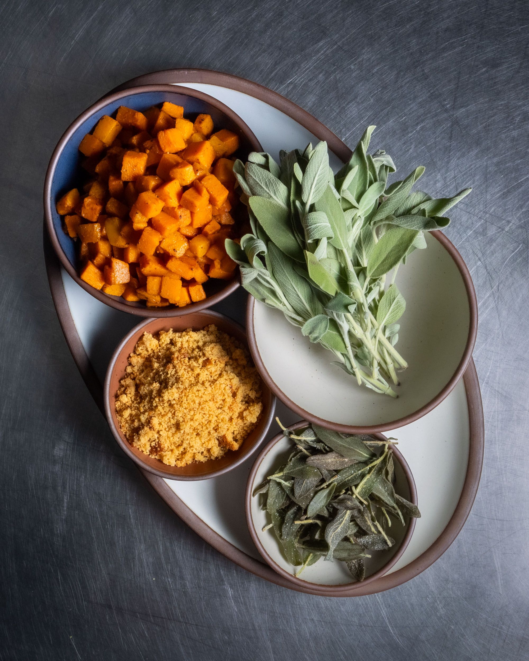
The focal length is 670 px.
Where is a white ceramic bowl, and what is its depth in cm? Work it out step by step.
Position in the image: (417, 344)
Edges: (276, 394), (475, 307)
Apparent size = sqrt((475 - 276)^2 + (394 - 307)^2) = 217 px
Actual size ≈ 15.7 cm
Depth = focal length * actual size / apparent size = 670 * 15.7 / 217 = 48.5 cm
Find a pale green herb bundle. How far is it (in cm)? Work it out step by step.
Position in the image: (334, 249)
Edges: (299, 150), (392, 396)
Apparent size = sqrt((392 - 299)^2 + (396 - 150)^2) = 263 px
Actual size ≈ 16.9 cm
Depth = focal length * actual size / apparent size = 670 * 16.9 / 263 = 43.1 cm
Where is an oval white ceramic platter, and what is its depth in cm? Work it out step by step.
Position in the image: (225, 493)
Edges: (157, 81), (431, 560)
Apparent size = sqrt((431 - 157)^2 + (560 - 81)^2) = 552 px
Actual size ≈ 42.1 cm
Depth = focal length * actual size / apparent size = 670 * 42.1 / 552 = 51.1 cm
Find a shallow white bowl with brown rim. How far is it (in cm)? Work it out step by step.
Position in the image: (323, 568)
Edges: (246, 494), (399, 556)
Apparent size = sqrt((399 - 246)^2 + (556 - 494)^2) = 165 px
Actual size ≈ 12.3 cm
Depth = focal length * actual size / apparent size = 670 * 12.3 / 165 = 49.9 cm
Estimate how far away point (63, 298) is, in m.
0.503
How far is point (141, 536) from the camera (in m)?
0.569
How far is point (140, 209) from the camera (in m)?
0.428
